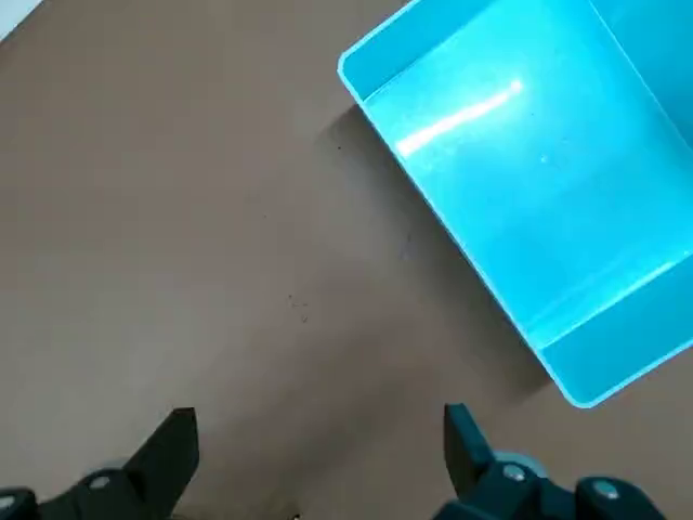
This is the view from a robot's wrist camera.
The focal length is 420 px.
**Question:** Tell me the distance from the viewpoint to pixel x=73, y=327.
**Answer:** It's 17.8 in away.

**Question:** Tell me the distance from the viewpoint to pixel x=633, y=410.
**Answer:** It's 16.0 in away.

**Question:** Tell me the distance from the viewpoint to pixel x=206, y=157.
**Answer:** It's 16.6 in away.

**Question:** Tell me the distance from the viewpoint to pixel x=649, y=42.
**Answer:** It's 13.7 in away.

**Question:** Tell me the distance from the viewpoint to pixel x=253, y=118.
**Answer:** It's 16.2 in away.

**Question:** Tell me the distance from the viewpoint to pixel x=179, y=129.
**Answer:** It's 16.5 in away.

